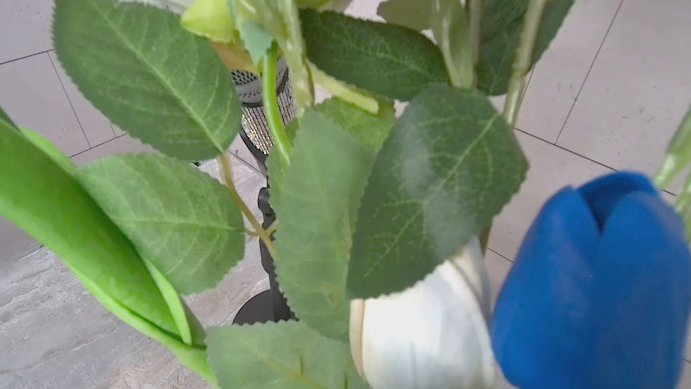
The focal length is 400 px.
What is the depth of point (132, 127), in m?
0.106
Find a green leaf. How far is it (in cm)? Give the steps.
Location: (151, 74)
Edges: (103, 111), (180, 21)
Size in pixels = sqrt((180 - 103)^2 + (111 - 21)^2) = 118 px
True size ≈ 3.1 cm
Distance = focal length * true size / size in pixels = 400 * 3.1 / 118 = 10.5 cm
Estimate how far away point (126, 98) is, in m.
0.106
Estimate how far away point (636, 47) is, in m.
0.255
